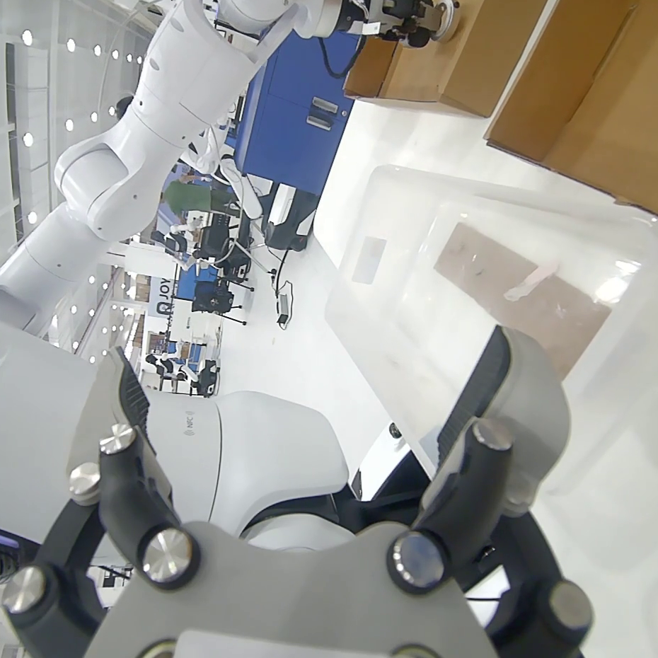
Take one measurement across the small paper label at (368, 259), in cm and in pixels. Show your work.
Physical size ≈ 5.7 cm
Edge pixels: (361, 282), (376, 238)
Size in pixels = √((376 - 361)² + (282 - 238)²) = 46 px
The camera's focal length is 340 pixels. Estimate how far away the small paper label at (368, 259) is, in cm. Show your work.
Depth = focal length · physical size / size in pixels = 340 · 5.7 / 46 = 42.1 cm
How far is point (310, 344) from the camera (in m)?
2.437
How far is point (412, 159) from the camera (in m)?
0.476
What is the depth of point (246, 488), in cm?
41.0
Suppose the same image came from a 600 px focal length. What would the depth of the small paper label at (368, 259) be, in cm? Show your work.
Depth = focal length · physical size / size in pixels = 600 · 5.7 / 46 = 74.3 cm
